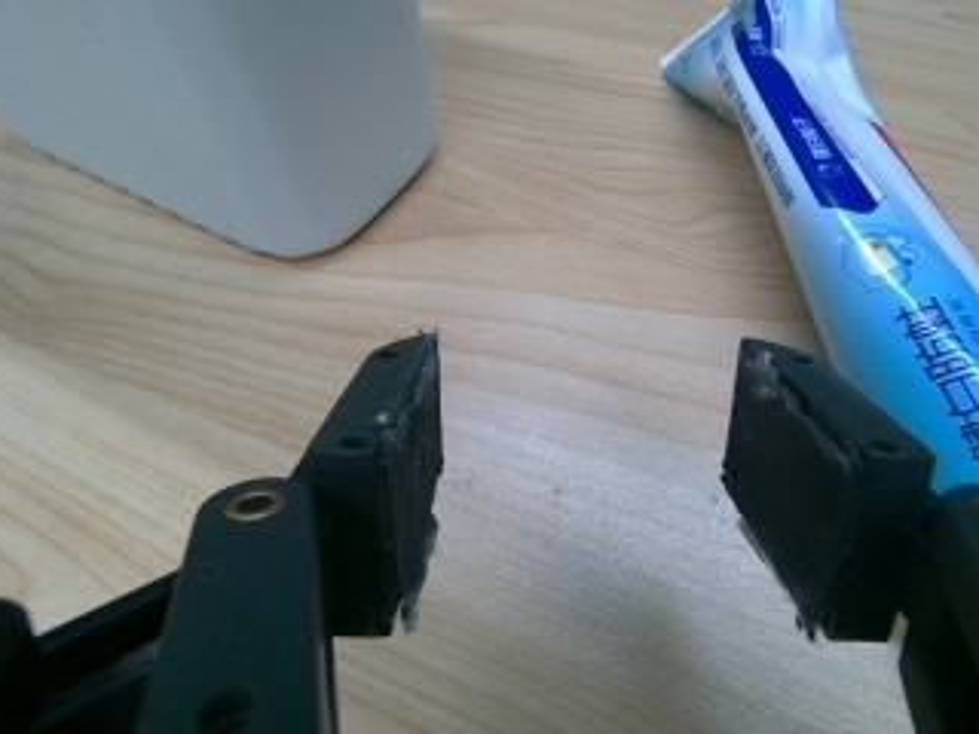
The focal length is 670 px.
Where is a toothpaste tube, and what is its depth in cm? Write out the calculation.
Position in the image: (931, 344)
Endpoints: (825, 339), (966, 247)
Span in pixels = √((966 - 825)² + (339 - 247)²) = 168 px
Real span ≈ 3.2 cm
Distance = focal length · real span / span in pixels = 670 · 3.2 / 168 = 12.8 cm
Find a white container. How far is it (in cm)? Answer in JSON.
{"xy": [243, 108], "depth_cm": 14.1}
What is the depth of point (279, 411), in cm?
15.5
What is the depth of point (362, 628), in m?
0.080
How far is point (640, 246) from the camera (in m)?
0.181
